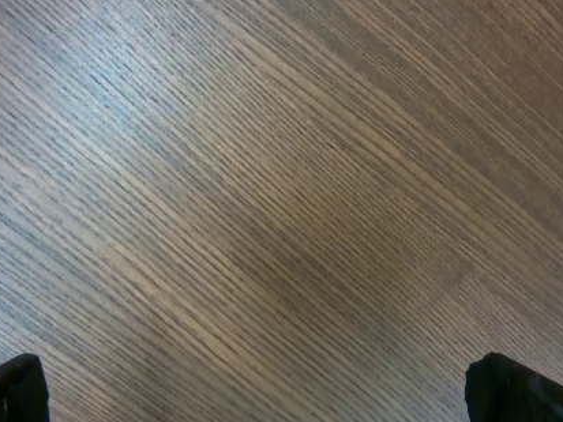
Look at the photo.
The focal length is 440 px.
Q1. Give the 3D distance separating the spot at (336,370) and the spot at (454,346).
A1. 2.1 in

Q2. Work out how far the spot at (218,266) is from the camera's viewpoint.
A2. 6.7 in

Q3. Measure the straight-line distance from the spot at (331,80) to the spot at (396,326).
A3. 4.0 in

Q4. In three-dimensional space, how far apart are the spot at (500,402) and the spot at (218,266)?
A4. 4.3 in

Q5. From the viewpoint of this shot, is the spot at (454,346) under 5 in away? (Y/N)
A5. N

